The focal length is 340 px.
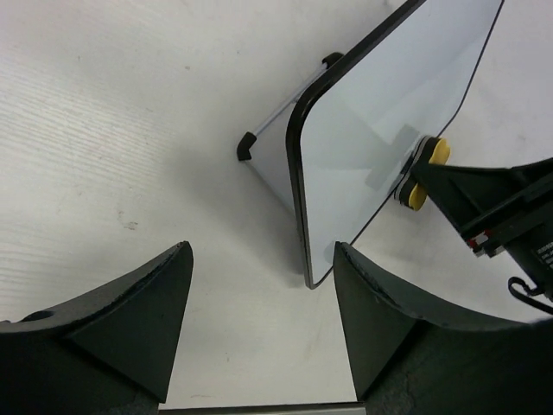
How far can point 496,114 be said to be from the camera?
1.642 feet

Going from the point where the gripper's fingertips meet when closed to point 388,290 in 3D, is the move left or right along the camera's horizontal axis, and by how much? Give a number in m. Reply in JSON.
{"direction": "right", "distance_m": 0.035}

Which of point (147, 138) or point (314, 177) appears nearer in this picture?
point (314, 177)

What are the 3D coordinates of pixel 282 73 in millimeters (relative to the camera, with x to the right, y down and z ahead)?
(7, -127, 313)

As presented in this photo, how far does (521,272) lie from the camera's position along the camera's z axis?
1.836 ft

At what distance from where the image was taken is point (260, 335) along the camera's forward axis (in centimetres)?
31.4

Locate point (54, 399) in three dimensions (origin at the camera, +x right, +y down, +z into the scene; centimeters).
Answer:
(-4.0, 3.4, 6.1)

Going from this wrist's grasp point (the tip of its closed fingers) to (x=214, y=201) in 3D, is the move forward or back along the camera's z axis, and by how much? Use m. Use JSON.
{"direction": "forward", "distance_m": 0.136}

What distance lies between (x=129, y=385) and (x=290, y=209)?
24.8 centimetres

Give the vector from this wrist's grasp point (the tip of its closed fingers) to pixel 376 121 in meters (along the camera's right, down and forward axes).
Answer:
(0.070, -0.075, 0.068)

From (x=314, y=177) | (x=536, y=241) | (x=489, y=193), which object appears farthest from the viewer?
(x=489, y=193)

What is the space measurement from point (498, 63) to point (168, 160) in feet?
1.663

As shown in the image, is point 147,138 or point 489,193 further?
point 489,193

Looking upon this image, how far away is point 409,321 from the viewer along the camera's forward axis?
6.7 centimetres

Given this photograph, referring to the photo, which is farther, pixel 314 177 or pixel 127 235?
pixel 127 235

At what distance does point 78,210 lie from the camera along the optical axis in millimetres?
235

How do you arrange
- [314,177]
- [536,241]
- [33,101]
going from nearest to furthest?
[314,177], [33,101], [536,241]

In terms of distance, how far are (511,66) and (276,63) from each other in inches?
16.80

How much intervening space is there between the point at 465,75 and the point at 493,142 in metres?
0.205

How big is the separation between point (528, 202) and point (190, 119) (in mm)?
271

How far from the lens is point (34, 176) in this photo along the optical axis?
0.222 metres

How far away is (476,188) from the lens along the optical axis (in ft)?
0.947

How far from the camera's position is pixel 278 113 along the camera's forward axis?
0.312 meters

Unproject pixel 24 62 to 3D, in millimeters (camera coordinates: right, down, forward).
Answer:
(-161, -96, 216)

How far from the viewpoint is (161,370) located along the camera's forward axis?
10.8 centimetres

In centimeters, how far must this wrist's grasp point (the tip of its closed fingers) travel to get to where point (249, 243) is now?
15.5

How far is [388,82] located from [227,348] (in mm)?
245
